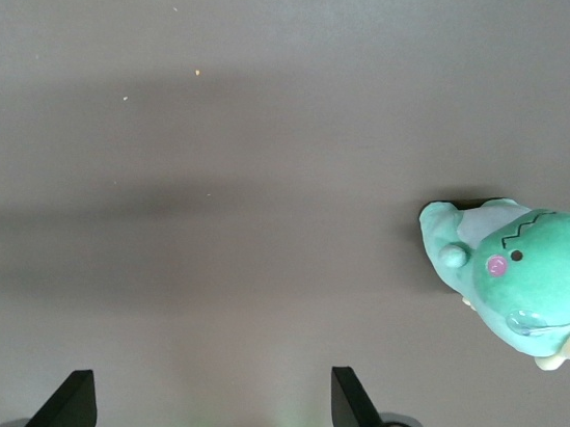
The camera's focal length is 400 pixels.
For alignment with the green plush dinosaur near <499, 252>, how much vertical motion in the tool frame does the gripper need? Give it in cm. Roughly is fine. up by 2cm
The green plush dinosaur near <499, 252> is to the right of the end effector, true? yes
What's the approach-axis offset to the green plush dinosaur near <499, 252> from the fingertips? Give it in cm. Roughly is fine. 16cm
